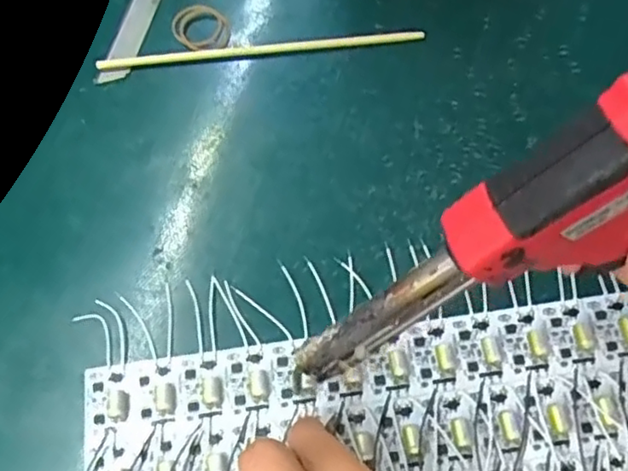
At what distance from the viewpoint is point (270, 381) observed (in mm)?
308

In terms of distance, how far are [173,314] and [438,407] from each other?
0.138m

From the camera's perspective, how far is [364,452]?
0.944ft

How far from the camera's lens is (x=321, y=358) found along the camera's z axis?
0.859 ft

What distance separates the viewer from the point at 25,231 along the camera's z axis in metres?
0.338

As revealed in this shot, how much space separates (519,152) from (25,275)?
272mm

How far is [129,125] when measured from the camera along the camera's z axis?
36.4cm

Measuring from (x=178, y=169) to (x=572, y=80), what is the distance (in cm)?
22.8

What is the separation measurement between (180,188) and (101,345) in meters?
0.091

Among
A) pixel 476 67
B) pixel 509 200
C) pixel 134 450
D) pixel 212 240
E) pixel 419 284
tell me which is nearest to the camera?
pixel 509 200

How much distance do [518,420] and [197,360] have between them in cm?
15.5

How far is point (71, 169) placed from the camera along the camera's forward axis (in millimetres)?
353

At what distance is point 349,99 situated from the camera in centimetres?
36.5

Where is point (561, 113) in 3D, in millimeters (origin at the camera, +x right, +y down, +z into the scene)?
(138, -68, 356)

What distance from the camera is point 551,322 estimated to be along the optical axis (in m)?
0.314

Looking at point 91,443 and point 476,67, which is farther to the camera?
point 476,67

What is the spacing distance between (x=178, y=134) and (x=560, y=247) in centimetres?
22.3

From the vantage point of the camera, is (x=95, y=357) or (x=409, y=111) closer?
(x=95, y=357)

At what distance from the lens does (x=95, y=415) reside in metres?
0.305

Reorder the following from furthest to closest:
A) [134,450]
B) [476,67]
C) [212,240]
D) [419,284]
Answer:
[476,67]
[212,240]
[134,450]
[419,284]

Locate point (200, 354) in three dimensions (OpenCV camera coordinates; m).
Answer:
(-0.056, 0.059, 0.315)

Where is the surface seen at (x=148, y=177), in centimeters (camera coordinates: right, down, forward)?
(-9.1, -3.2, 35.1)

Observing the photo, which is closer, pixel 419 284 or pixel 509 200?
pixel 509 200
